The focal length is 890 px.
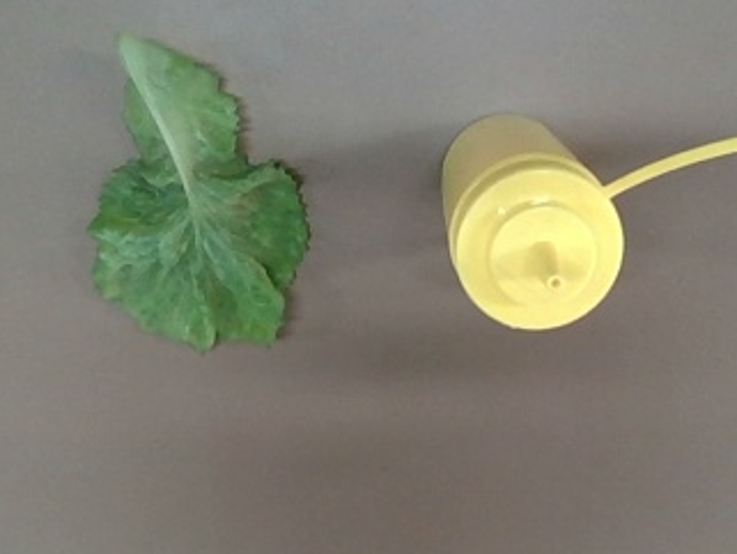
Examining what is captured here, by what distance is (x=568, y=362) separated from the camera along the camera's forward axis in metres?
0.509

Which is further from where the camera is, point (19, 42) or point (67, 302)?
point (67, 302)

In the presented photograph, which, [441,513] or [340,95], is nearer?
[340,95]

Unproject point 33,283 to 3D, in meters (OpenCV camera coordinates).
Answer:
(-0.193, 0.005, 0.516)

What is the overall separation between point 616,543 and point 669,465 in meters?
0.062

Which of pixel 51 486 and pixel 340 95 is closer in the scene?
pixel 340 95

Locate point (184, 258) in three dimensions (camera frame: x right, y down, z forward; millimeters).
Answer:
(-99, -9, 486)

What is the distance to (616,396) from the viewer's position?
0.513 metres

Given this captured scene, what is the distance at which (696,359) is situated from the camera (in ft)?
1.653

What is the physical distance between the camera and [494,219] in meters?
0.321

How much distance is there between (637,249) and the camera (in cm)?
48.8

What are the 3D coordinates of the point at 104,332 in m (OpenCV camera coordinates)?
(-0.155, 0.033, 0.522)

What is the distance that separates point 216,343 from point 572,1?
0.267 metres

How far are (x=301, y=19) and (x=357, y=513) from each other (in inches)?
11.45

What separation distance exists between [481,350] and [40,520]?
0.303 meters

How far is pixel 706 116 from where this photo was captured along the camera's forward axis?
466 millimetres

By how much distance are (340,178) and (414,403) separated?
139mm

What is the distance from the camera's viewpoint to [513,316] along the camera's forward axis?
0.331 m

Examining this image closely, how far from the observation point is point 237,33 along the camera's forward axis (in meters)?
0.470

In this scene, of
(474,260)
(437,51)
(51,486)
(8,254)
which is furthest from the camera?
(51,486)

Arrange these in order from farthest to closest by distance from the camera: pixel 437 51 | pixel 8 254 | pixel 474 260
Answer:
pixel 8 254 → pixel 437 51 → pixel 474 260

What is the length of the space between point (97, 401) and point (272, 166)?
18.5 centimetres

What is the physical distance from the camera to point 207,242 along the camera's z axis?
0.482 metres
